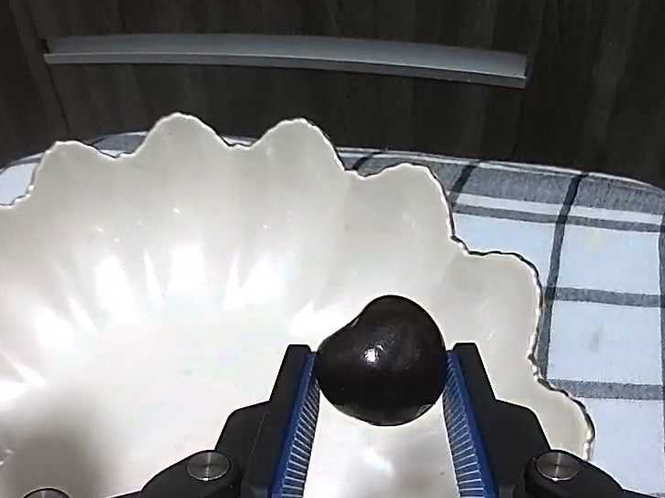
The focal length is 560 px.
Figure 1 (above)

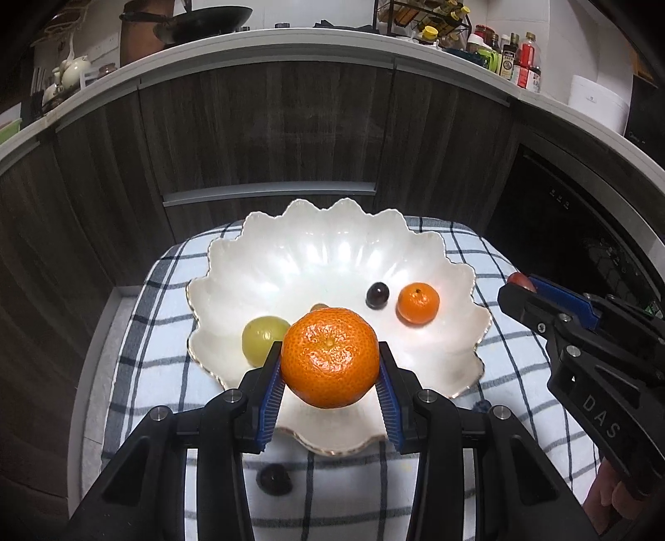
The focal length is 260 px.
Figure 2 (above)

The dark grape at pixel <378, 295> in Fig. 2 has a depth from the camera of 27.3 cm.
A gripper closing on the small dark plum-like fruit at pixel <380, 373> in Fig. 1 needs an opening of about 2.8 cm.
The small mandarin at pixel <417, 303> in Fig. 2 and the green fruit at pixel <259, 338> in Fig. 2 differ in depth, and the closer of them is the green fruit.
